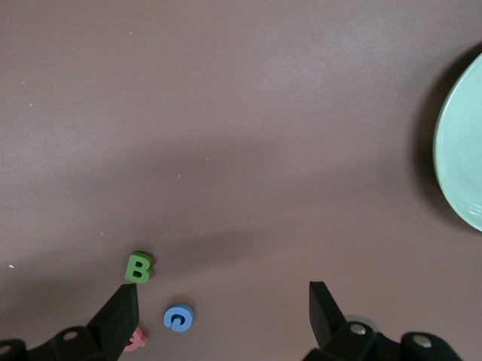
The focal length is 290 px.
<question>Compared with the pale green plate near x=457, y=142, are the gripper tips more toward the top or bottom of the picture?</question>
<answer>Bottom.</answer>
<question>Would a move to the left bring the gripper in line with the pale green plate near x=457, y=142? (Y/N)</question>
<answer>N.</answer>
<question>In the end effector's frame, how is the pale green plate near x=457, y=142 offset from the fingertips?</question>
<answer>21.6 cm to the right, 8.4 cm up, 11.9 cm forward.</answer>
